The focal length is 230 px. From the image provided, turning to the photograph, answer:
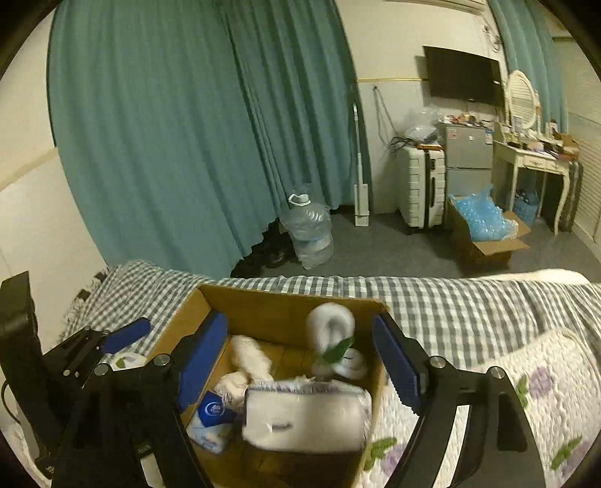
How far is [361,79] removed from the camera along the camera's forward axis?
4.447ft

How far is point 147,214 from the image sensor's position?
849 millimetres

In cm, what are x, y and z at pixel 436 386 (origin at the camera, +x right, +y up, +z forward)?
(4.7, -4.7, 6.0)

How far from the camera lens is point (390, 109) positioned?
1426 mm

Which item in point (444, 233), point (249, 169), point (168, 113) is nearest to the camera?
point (168, 113)

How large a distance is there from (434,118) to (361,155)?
2.233ft

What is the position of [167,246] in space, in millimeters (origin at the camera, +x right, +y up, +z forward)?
(-623, 26, 963)

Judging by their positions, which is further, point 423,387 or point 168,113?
point 168,113

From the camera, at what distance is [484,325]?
0.226m

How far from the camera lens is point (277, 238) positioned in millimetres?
1794

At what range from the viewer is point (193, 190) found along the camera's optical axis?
1.123 meters

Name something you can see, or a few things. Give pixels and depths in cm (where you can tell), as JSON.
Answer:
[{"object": "white plastic-wrapped pack", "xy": [304, 416], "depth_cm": 11.9}, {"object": "green band", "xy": [337, 352]}, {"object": "water jug", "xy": [310, 233]}, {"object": "white suitcase", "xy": [419, 187], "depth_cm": 134.3}, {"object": "blue tissue packet", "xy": [212, 412], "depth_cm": 20.1}, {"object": "cream lace cloth", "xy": [249, 358]}]

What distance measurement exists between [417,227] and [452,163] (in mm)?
568

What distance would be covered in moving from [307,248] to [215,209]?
630 millimetres

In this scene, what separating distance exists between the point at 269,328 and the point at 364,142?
70.35 inches

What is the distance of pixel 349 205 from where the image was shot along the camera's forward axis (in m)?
2.068

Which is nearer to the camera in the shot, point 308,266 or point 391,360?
point 391,360

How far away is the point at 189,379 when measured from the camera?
0.073m
